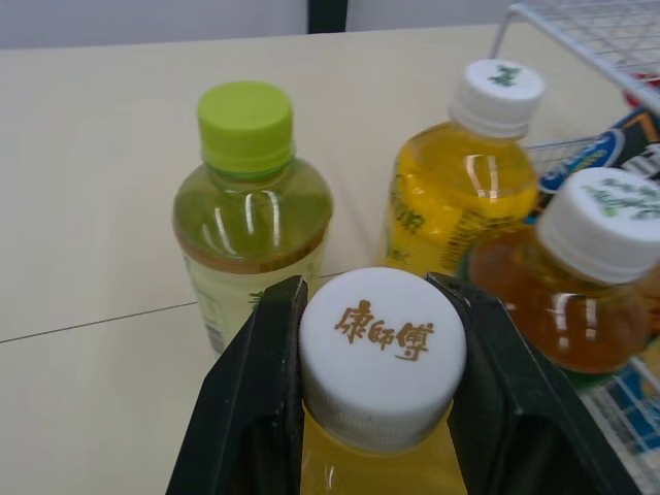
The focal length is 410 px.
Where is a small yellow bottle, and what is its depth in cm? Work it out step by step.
Location: (464, 183)
Endpoints: (399, 156), (537, 180)
Size in pixels = sqrt((537 - 399)^2 + (180 - 156)^2) = 140 px
True size: about 5.7 cm
Depth = focal length * true size / size in pixels = 410 * 5.7 / 140 = 16.7 cm
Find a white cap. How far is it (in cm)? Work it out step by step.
Location: (384, 335)
Endpoints: (383, 268), (383, 451)
Size in pixels = 451 - 268 = 183 px
True size: about 3.4 cm
Depth = focal length * true size / size in pixels = 410 * 3.4 / 183 = 7.6 cm
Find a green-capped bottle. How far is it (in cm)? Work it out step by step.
Location: (253, 208)
Endpoints: (175, 233), (325, 184)
Size in pixels = sqrt((325 - 175)^2 + (233 - 184)^2) = 158 px
True size: about 5.8 cm
Depth = focal length * true size / size in pixels = 410 * 5.8 / 158 = 15.1 cm
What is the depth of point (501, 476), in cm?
6.2
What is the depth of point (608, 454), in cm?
5.5
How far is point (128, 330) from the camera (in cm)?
24.6
